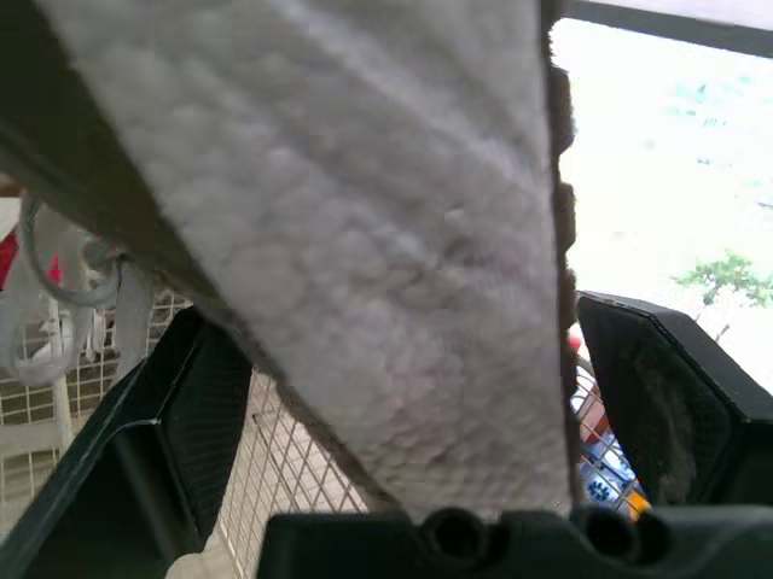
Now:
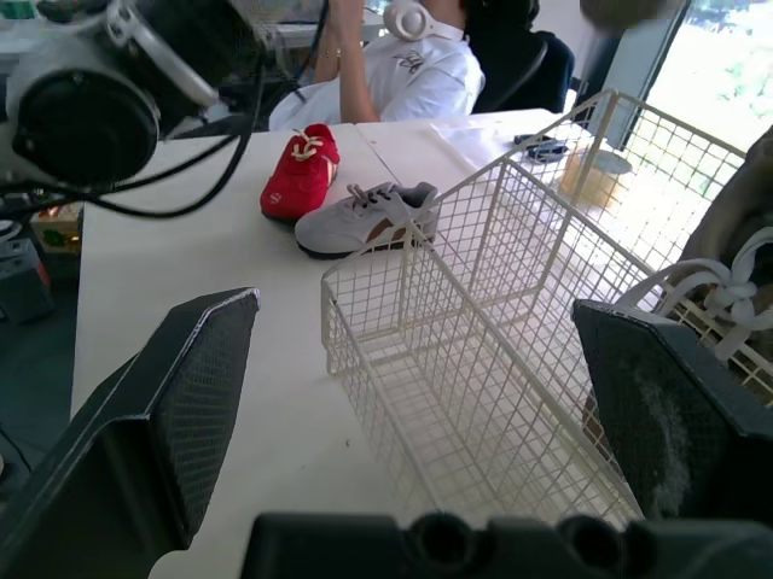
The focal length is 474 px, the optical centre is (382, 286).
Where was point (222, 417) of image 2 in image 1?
on the gripper
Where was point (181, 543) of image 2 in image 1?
on the gripper
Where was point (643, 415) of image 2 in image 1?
on the gripper
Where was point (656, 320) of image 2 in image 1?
on the gripper
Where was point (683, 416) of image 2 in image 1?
on the gripper
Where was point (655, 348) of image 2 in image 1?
on the gripper
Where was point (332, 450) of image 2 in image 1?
out of view
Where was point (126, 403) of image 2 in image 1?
on the gripper
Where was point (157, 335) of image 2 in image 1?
on the gripper
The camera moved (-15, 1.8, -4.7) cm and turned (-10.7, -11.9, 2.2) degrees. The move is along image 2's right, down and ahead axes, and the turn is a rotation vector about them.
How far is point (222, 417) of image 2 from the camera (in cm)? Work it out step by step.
Match in image 1: it moves with the camera, so can't triangulate
Depth ≈ 8.1 cm
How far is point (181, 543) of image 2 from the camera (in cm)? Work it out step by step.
Match in image 1: it moves with the camera, so can't triangulate
Depth ≈ 6.9 cm
